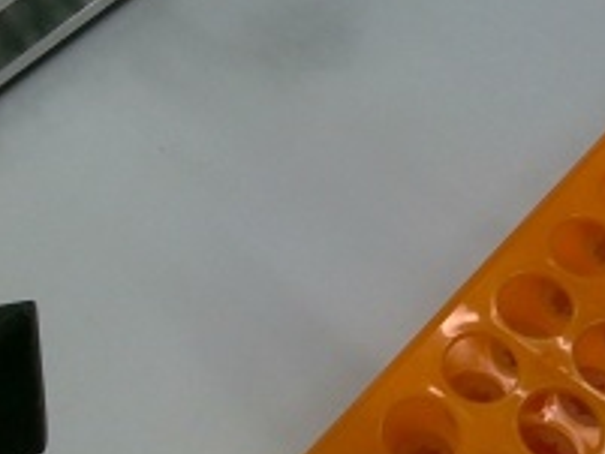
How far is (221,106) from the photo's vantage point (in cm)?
29.3

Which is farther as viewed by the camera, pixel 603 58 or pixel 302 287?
pixel 603 58

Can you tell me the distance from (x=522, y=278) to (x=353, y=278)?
0.074 meters

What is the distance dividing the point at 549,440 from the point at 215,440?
0.106 m

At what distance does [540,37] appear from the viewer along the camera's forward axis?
11.15 inches

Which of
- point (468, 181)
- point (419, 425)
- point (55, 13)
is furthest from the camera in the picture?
point (55, 13)

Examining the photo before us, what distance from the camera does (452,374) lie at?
162 mm

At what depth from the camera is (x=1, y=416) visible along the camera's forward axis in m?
0.080

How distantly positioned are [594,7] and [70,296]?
0.248 meters

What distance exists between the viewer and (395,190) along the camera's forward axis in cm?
25.2

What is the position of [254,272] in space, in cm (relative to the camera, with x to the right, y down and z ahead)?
(-1.8, 1.7, 24.3)

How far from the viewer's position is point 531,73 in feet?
0.895

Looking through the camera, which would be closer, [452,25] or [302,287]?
[302,287]

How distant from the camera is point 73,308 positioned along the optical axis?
0.248 m

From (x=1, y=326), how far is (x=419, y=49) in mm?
244

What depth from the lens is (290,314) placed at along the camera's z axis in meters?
0.231

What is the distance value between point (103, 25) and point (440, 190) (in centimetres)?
19.9

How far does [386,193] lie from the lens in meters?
0.252

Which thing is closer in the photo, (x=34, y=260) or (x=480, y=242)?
(x=480, y=242)

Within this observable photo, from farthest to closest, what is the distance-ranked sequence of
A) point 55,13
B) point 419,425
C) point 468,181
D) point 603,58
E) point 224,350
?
point 55,13 > point 603,58 > point 468,181 > point 224,350 > point 419,425

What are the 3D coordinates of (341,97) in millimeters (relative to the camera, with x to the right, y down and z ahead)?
(16, -55, 284)

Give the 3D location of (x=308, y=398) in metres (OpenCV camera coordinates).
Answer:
(0.002, 0.057, 0.212)

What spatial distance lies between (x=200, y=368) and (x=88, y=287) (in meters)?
0.061
